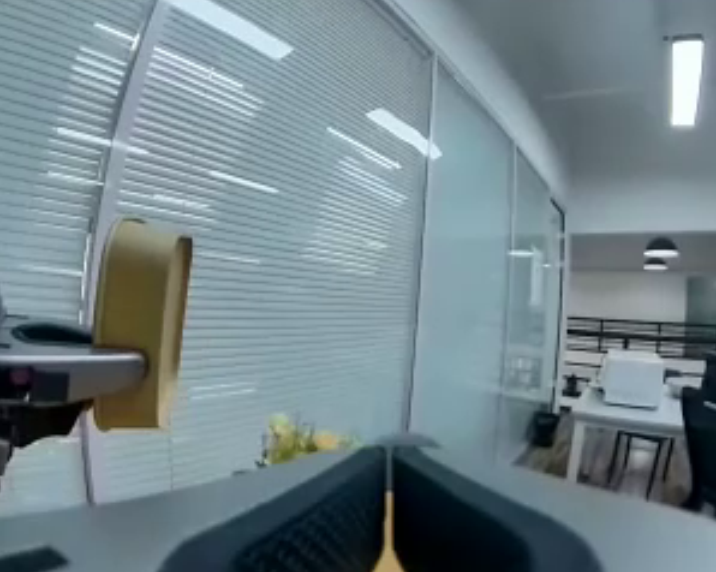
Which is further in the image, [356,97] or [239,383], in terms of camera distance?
[356,97]

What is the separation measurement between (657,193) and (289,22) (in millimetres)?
4387

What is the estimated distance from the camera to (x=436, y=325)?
1.565m

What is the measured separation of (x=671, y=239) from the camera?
434.8 centimetres

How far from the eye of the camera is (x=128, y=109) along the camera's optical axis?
632mm

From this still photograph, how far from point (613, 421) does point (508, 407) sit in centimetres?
99.5

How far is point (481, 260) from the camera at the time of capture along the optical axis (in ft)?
6.329

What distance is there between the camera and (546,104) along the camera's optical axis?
298.1cm

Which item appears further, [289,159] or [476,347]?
[476,347]

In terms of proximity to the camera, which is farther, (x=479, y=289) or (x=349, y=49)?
(x=479, y=289)

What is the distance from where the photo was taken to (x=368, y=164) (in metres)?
1.190

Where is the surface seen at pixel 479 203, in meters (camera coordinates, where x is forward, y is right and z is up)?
(1.878, 0.662, 0.452)

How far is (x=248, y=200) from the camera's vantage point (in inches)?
34.20

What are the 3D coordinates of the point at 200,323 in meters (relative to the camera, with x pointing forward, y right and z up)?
(0.796, -0.358, -0.087)

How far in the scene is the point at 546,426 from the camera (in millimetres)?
3041

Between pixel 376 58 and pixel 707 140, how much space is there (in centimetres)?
425.9

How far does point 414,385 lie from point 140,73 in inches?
54.32
